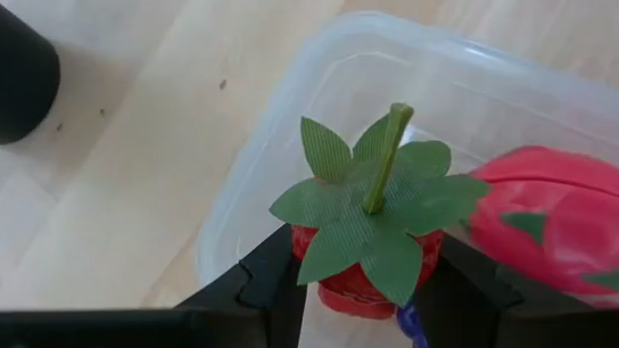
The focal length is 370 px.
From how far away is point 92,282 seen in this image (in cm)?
20.9

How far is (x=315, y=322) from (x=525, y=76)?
5.79 inches

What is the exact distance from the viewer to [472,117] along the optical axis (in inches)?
6.47

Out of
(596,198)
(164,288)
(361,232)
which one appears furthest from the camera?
(164,288)

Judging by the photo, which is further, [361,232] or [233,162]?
[233,162]

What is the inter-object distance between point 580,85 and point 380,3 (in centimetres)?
10.2

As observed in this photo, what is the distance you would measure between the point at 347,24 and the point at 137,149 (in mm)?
139

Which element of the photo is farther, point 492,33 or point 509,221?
point 492,33

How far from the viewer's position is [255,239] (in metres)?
0.186

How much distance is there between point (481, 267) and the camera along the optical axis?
7.1cm

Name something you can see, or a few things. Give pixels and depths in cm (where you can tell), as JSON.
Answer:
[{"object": "clear box", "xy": [298, 99]}, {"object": "red fruit", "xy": [560, 231], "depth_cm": 10.6}, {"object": "little red strawberry", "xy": [364, 247], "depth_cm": 6.9}]

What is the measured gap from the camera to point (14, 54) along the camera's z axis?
0.716 feet

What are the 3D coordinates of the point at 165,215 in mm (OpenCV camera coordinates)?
(-78, 23, 204)

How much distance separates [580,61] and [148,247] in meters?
0.230

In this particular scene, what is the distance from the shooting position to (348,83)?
18.6 cm

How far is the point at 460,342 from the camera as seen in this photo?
71 mm

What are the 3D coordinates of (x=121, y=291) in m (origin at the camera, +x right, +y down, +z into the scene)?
(-0.102, 0.064, 0.203)

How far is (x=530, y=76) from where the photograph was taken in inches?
6.30
